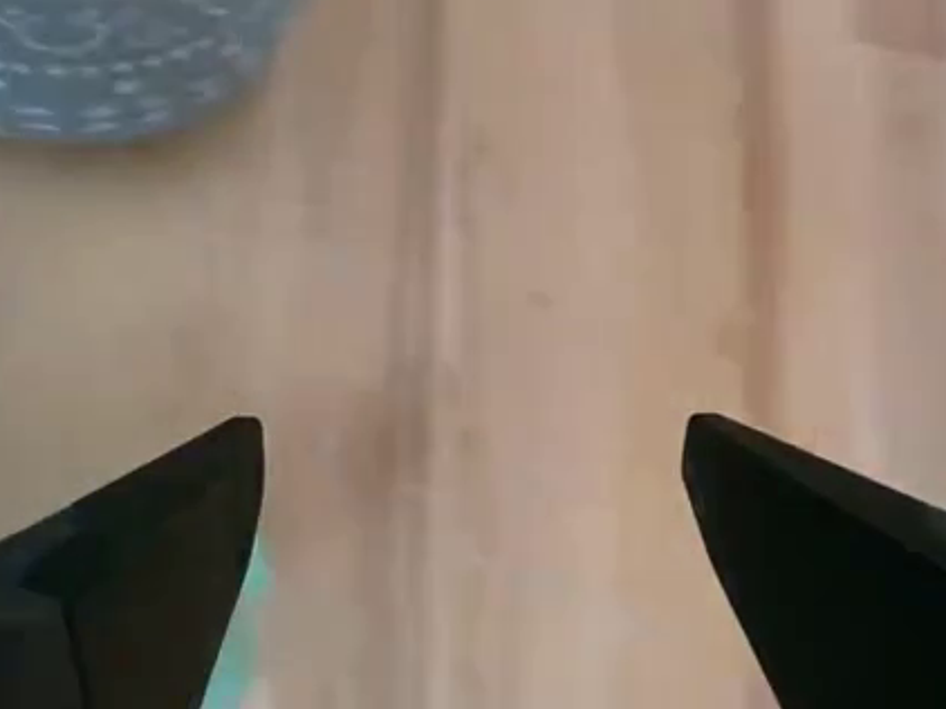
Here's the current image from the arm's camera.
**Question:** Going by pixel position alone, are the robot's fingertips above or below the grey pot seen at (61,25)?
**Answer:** Below.

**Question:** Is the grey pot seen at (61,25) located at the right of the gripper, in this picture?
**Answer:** Nope.

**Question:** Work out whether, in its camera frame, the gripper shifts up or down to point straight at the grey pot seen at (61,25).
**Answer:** Up.

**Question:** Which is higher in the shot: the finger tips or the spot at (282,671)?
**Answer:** The finger tips.

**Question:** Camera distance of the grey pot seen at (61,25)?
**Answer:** 10.6 cm.

